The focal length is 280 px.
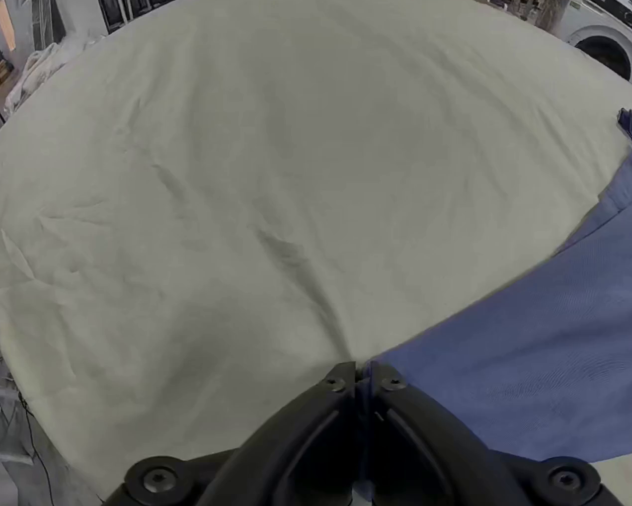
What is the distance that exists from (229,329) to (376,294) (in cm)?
6.8

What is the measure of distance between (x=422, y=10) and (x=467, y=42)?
0.15 m

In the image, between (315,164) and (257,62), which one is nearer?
(315,164)

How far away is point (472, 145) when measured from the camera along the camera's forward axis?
0.17 m

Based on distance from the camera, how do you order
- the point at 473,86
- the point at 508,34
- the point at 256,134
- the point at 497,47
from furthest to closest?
1. the point at 508,34
2. the point at 497,47
3. the point at 473,86
4. the point at 256,134

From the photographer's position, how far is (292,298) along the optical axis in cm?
12.7

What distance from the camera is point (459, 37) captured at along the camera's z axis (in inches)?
10.96

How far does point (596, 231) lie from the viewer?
0.392ft

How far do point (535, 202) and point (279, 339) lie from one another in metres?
0.17

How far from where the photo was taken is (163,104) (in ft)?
0.65

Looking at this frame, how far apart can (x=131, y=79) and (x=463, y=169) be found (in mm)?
334

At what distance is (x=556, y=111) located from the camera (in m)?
0.20

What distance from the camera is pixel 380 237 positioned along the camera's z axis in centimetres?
13.6

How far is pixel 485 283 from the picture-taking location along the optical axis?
4.83 inches

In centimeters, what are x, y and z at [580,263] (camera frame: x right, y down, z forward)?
(14.9, 0.8, 11.3)

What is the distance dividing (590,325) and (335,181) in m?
0.16

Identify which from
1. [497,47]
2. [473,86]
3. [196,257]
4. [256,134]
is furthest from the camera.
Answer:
[497,47]

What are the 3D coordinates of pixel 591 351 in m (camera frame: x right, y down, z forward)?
(0.136, 0.054, 0.090)

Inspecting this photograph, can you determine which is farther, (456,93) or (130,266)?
(456,93)

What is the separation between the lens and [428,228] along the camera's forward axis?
0.449 feet

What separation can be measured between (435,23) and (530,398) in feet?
1.54

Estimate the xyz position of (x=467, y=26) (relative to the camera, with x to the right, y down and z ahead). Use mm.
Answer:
(235, -376, 316)

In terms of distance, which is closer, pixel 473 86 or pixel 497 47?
pixel 473 86
